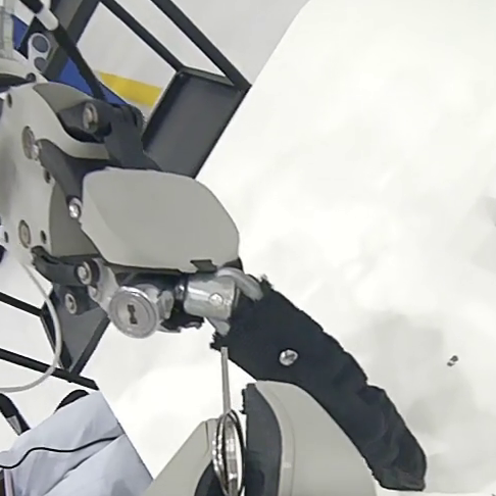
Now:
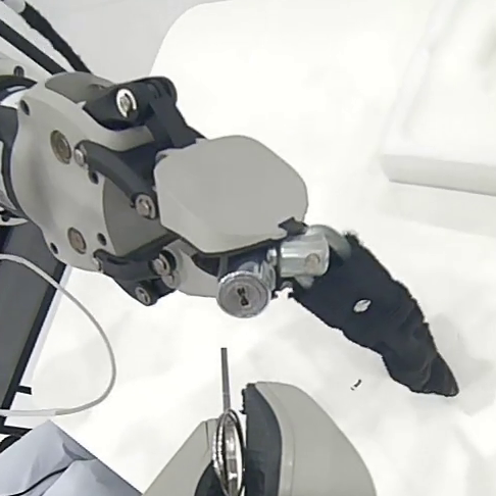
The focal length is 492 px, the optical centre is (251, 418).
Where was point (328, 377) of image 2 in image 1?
hidden
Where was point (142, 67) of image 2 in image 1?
[292, 36]
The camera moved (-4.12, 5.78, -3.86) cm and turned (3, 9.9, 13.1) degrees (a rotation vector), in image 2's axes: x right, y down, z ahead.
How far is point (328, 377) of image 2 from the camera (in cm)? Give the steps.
Same point in image 1: hidden, so can't triangulate
Estimated depth ~ 45.9 cm
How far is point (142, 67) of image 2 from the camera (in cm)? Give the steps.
Same point in image 1: (292, 36)
Lens distortion: too large to triangulate
Estimated depth ~ 157.4 cm
